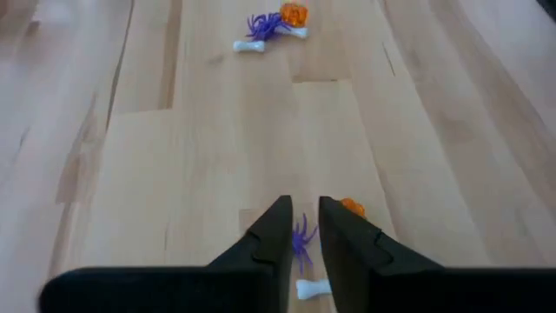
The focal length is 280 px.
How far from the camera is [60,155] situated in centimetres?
18.2

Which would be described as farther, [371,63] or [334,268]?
[371,63]

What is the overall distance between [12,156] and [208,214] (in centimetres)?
13.9

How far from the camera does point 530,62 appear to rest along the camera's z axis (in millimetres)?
217

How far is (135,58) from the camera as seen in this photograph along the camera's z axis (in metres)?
0.223

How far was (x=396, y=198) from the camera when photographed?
0.167 m

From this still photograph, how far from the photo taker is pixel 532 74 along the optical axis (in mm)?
211

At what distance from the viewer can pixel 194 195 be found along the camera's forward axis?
169 mm

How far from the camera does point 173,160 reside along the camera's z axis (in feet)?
0.591

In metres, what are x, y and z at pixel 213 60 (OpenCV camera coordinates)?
(-0.053, -0.077, 0.221)

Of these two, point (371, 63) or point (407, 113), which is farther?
point (371, 63)

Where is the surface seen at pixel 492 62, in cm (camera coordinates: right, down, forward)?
(16.5, -7.6, 21.7)

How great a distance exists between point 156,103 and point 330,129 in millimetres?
125

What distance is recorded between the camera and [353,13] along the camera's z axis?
0.246 meters

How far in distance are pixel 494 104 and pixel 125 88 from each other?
26.9 cm

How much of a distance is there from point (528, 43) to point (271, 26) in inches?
8.25
